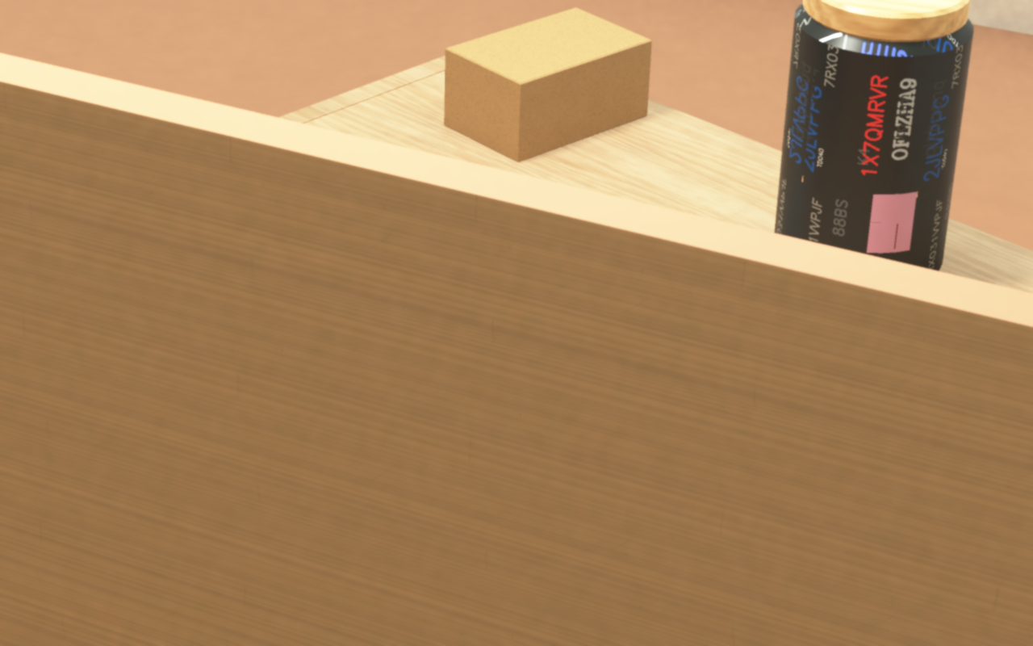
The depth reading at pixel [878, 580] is 0.73m.
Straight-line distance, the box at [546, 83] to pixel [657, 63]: 2.84m.
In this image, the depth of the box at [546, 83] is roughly 1.31m.
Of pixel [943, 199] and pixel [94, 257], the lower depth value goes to pixel [94, 257].
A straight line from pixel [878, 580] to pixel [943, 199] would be 0.48m long.
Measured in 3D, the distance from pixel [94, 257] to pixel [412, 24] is 3.47m.
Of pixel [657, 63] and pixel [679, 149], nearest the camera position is pixel [679, 149].
